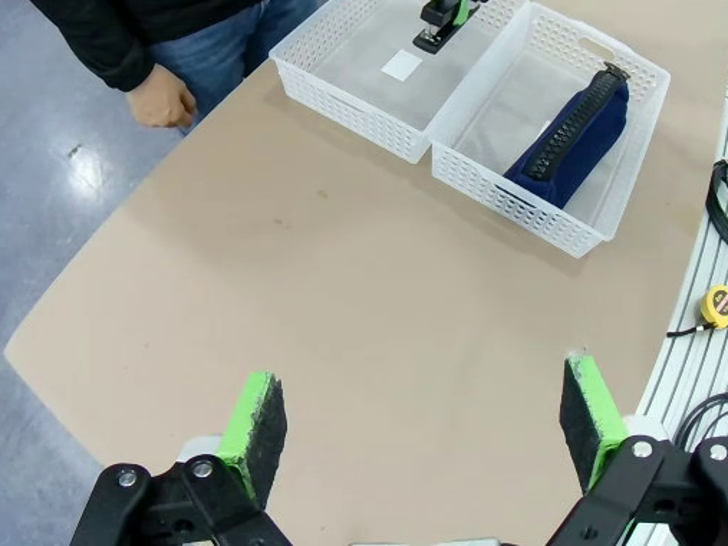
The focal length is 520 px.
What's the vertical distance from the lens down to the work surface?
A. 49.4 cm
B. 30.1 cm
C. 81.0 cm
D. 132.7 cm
A
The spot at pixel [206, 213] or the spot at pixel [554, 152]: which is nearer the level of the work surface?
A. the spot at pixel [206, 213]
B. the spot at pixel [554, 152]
A
